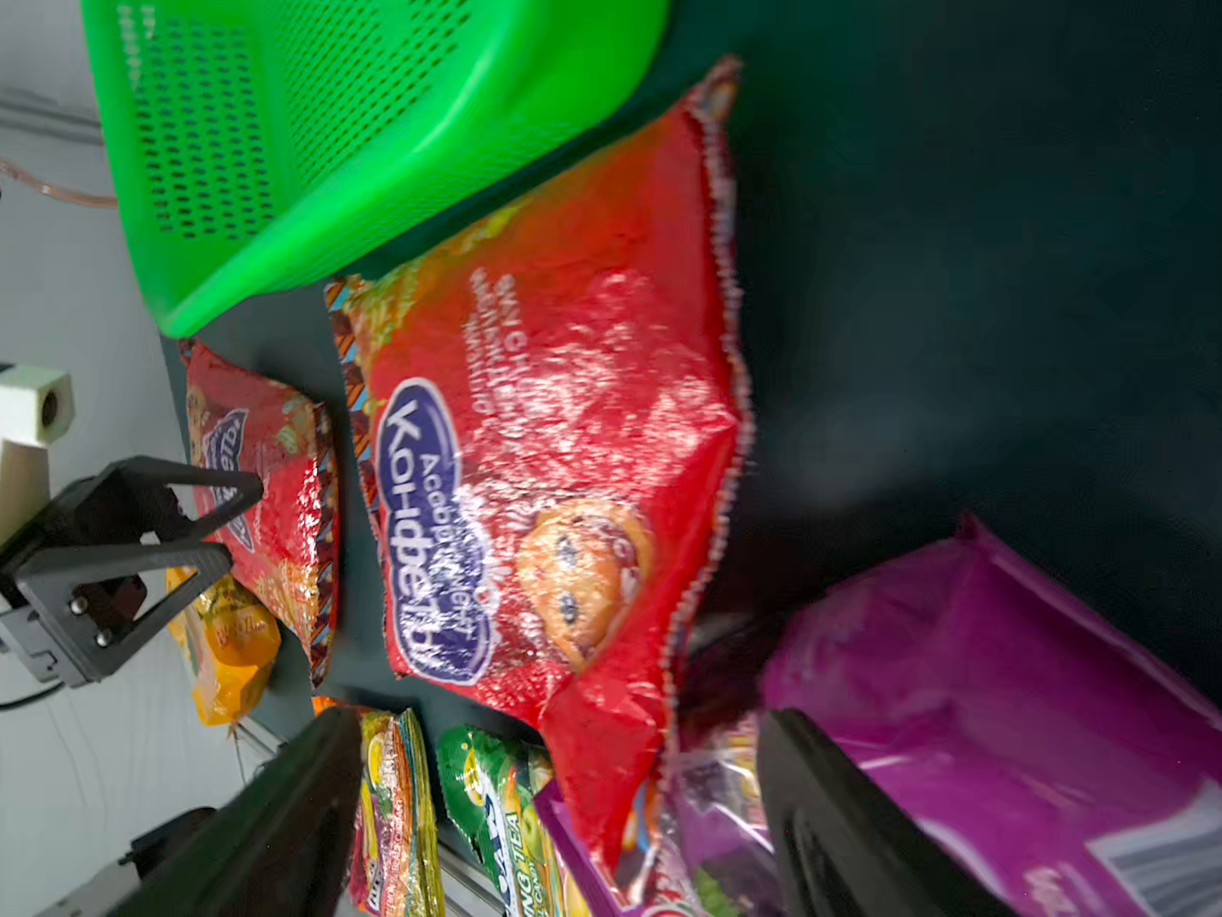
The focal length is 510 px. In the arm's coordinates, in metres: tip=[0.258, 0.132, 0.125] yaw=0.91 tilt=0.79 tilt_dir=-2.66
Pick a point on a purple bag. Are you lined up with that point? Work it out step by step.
Purple bag: at (1055, 756)
Going straight down, the gripper lands at: (774, 562)
Error right in the picture ≈ 0.069 m
Error up in the picture ≈ 0.001 m
Picture right, in the arm's axes = (cos(yaw), sin(yaw)) = (cos(0.91), sin(0.91)) = (0.614, 0.790)
Picture up, in the arm's axes = (-sin(yaw), cos(yaw)) = (-0.790, 0.614)
Move = error right · picture right + error up · picture up = 0.069 · (0.614, 0.790) + 0.001 · (-0.790, 0.614) = (0.042, 0.055) m
Target = tip + move = (0.258, 0.132) + (0.042, 0.055) = (0.300, 0.187) m
Distance to move = √(0.042² + 0.055²) = 0.069 m
Lined up (within 0.02 m)? 0.069 ≥ 0.02, so no
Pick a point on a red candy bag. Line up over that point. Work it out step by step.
Red candy bag: at (545, 374)
Going straight down, the gripper lands at: (774, 562)
Error right in the picture ≈ -0.061 m
Error up in the picture ≈ 0.061 m
Picture right, in the arm's axes = (cos(yaw), sin(yaw)) = (cos(0.91), sin(0.91)) = (0.614, 0.790)
Picture up, in the arm's axes = (-sin(yaw), cos(yaw)) = (-0.790, 0.614)
Move = error right · picture right + error up · picture up = -0.061 · (0.614, 0.790) + 0.061 · (-0.790, 0.614) = (-0.086, -0.011) m
Target = tip + move = (0.258, 0.132) + (-0.086, -0.011) = (0.172, 0.121) m
Distance to move = √((-0.086)² + (-0.011)²) = 0.087 m
Lined up to begin with (within 0.02 m)? 0.087 ≥ 0.02, so no
